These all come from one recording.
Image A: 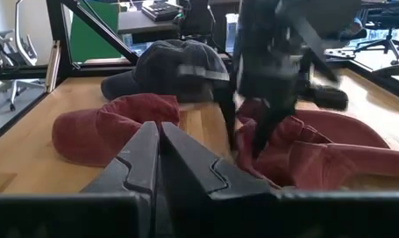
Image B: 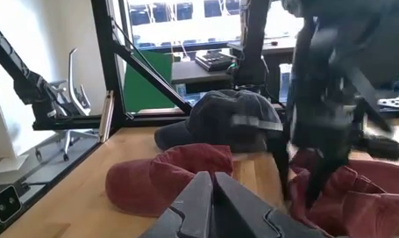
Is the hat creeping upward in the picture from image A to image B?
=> No.
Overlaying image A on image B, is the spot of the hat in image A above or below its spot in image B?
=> Above.
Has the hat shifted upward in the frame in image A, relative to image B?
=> Yes.
